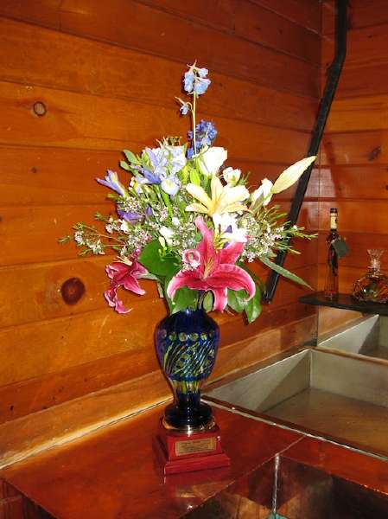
End to end, the glass bottle at (x=332, y=259) spans about 1.0 ft.
End to end, the wooden pedestal stand at (x=191, y=450) spans about 0.5 ft.
End to end, the blue glass vase at (x=187, y=366) spans about 0.9 ft.
Of the glass bottle at (x=332, y=259) and the flower arrangement at (x=190, y=221), the more distant from the viewpoint is the glass bottle.
The camera is separated from the pink lily at (x=213, y=269) by 5.6 ft.
